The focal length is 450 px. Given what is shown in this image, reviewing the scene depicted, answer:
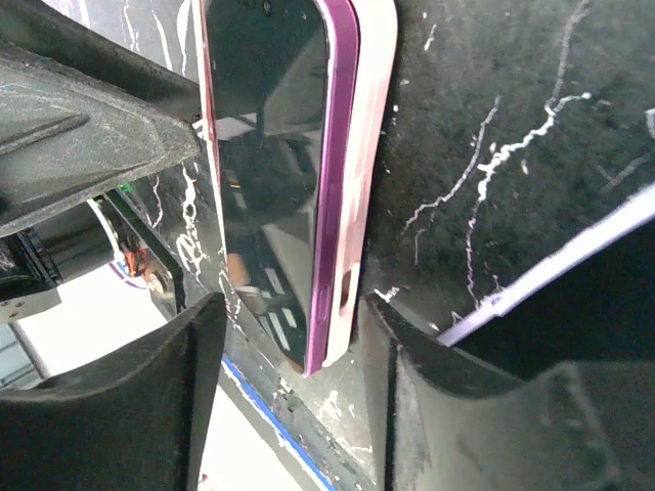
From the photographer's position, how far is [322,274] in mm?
146

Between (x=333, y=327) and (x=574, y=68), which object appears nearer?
(x=574, y=68)

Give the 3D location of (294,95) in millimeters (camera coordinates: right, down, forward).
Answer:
(-9, -40, 119)

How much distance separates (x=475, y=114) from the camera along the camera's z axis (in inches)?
4.11

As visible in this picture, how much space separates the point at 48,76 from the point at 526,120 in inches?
5.17

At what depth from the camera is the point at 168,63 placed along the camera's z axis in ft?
0.64

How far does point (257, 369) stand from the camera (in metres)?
0.30

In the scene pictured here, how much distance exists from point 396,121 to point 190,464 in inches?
3.94

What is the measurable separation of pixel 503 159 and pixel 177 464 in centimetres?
9.9

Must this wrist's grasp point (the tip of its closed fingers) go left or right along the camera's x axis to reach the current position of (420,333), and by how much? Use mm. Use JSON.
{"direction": "right", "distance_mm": 34}

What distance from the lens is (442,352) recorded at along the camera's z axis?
0.302 ft

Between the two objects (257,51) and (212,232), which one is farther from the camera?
(212,232)

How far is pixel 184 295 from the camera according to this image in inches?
13.67

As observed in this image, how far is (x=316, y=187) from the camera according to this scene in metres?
0.13

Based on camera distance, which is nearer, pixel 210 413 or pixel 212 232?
pixel 210 413

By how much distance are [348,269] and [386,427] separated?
66 millimetres

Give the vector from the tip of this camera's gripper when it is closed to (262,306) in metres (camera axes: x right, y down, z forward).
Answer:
(-0.016, 0.008, 0.045)

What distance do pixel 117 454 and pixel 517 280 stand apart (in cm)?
9.8

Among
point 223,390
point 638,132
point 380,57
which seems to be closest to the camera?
point 638,132

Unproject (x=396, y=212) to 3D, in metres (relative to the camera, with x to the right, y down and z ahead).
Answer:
(0.021, -0.010, 0.137)

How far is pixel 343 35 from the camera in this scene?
0.10 meters

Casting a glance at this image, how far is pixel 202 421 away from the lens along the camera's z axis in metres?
0.11

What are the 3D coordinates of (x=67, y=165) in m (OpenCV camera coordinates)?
(-0.086, -0.027, 0.143)

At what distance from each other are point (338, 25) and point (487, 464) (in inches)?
3.57

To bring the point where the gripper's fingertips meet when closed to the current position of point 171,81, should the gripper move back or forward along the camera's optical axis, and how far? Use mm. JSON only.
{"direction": "forward", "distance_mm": 27}

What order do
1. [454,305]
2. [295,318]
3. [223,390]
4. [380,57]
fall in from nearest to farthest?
1. [380,57]
2. [454,305]
3. [295,318]
4. [223,390]

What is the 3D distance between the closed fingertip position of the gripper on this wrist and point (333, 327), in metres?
0.03
